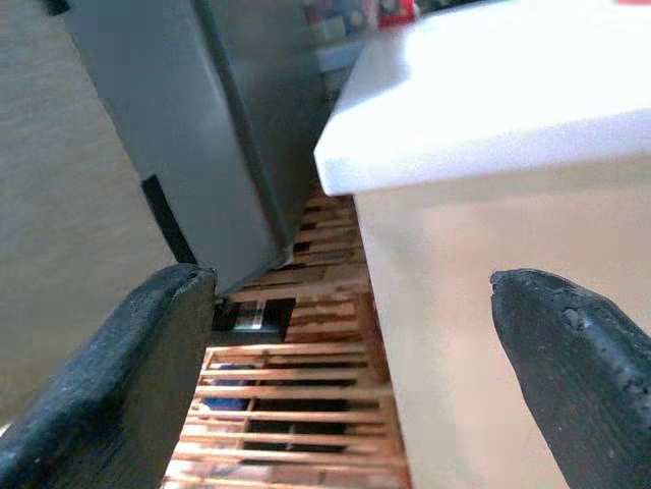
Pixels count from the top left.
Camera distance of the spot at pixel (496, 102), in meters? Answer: 0.299 m
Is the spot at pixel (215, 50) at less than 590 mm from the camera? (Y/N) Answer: Y
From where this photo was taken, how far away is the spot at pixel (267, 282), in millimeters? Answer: 450 mm
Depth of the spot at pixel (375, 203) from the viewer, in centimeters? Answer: 31.5 cm
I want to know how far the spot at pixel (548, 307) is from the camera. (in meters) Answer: 0.076 m
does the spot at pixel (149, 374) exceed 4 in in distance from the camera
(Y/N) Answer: N
